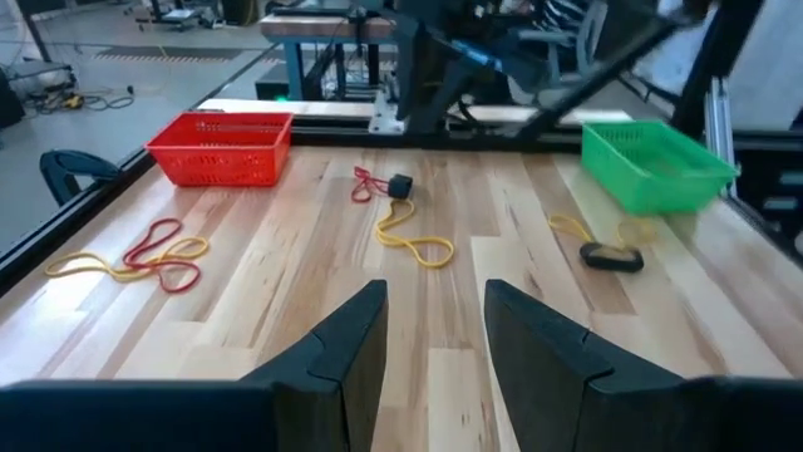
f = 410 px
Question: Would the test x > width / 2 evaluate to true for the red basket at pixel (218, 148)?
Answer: no

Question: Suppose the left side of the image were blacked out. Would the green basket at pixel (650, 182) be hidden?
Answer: no

